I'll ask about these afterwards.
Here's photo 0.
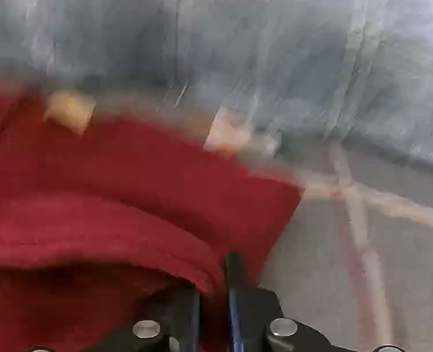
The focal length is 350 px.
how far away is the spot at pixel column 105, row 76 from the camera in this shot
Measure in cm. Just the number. 30.9
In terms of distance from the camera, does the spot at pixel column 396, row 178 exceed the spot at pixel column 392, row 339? yes
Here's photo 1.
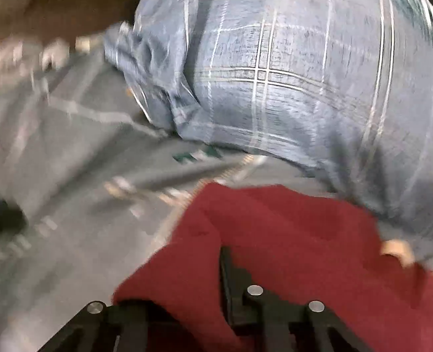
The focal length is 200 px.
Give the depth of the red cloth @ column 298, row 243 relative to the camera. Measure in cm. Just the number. 12.5
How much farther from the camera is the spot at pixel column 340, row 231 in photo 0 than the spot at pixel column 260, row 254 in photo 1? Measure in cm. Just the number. 7.5
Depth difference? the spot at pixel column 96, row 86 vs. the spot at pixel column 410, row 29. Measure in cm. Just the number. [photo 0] 8.7
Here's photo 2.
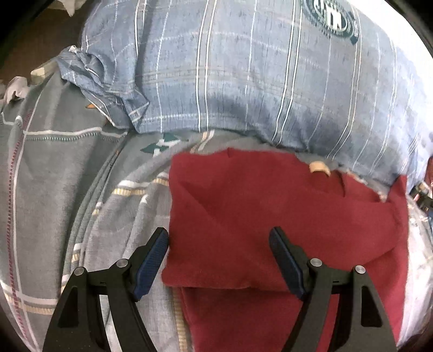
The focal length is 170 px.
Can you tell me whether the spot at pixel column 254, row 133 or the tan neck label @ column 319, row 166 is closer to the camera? tan neck label @ column 319, row 166
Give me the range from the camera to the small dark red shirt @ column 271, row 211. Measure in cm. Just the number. 17.3
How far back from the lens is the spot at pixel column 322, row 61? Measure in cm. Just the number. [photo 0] 25.2
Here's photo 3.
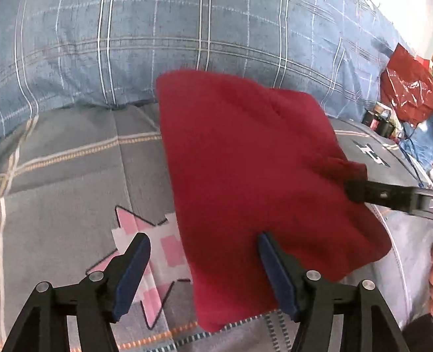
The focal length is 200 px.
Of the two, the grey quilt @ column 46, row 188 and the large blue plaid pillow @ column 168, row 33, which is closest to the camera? grey quilt
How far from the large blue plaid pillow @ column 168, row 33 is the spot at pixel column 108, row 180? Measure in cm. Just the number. 23.9
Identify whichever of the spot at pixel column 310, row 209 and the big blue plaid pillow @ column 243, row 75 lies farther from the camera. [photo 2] big blue plaid pillow @ column 243, row 75
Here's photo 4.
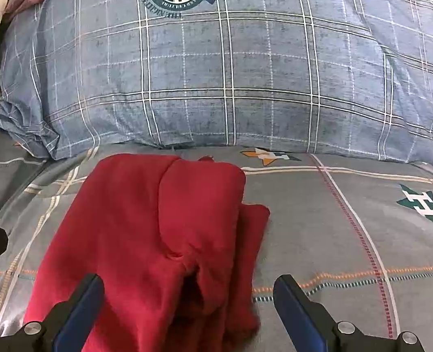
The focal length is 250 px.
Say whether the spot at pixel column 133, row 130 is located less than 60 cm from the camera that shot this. yes
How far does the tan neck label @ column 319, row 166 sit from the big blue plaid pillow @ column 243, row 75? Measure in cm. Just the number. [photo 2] 19.6
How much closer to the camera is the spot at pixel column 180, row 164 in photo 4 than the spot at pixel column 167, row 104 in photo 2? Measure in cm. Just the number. 4.2
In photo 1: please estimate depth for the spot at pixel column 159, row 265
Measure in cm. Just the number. 8.2
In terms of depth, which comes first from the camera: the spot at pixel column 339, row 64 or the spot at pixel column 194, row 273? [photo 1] spot at pixel column 194, row 273
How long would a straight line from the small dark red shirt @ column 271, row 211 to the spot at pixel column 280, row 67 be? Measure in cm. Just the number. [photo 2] 23.4
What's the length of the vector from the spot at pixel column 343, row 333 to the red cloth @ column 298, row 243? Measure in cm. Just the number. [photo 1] 8.5
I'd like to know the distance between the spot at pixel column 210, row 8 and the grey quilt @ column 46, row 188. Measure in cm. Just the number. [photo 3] 34.9
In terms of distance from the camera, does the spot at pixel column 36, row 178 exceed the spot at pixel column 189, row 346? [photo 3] yes
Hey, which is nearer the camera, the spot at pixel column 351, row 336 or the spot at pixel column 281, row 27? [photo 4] spot at pixel column 351, row 336
